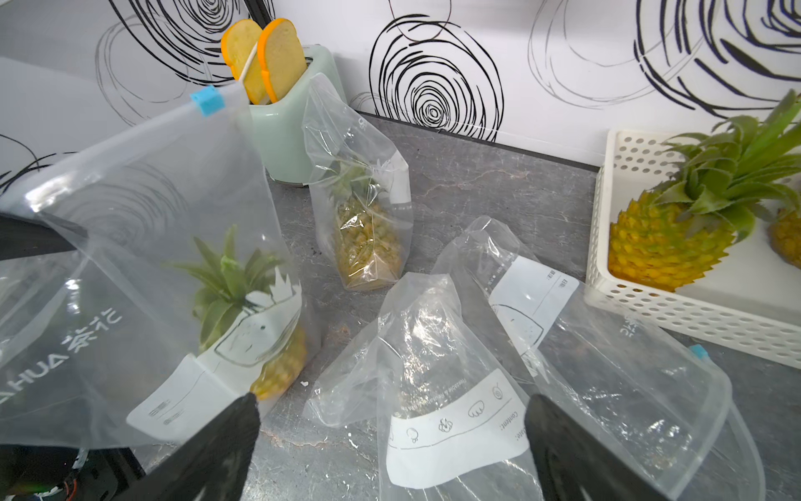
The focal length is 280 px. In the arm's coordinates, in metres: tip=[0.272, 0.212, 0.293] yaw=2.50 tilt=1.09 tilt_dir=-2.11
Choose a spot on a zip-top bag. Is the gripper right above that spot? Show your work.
Zip-top bag: pixel (142, 243)
Spot straight below the gripper: (430, 438)
Gap right in the image ≈ -0.166 m
Gap up in the image ≈ 0.091 m
Image right, in the arm's axes = (cos(yaw), sin(yaw)) = (cos(2.50), sin(2.50)) = (-0.801, 0.598)
Image up, in the arm's axes = (-sin(yaw), cos(yaw)) = (-0.598, -0.801)
Move = gap right × image right + gap up × image up = -0.166 × (-0.801, 0.598) + 0.091 × (-0.598, -0.801) = (0.079, -0.172) m
New position = tip + move = (0.272, 0.212) + (0.079, -0.172) = (0.351, 0.040) m
Length of the move = √(0.079² + (-0.172)²) = 0.189 m
Lined up (within 0.02 m)? 0.189 ≥ 0.02, so no
